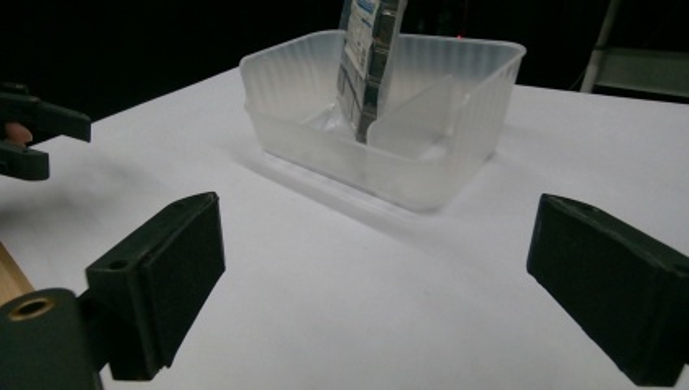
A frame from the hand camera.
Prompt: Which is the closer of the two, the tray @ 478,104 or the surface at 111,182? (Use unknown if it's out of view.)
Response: The tray @ 478,104

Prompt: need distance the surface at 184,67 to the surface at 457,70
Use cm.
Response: 116.7 cm

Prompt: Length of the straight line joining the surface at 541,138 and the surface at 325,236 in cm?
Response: 23.6 cm

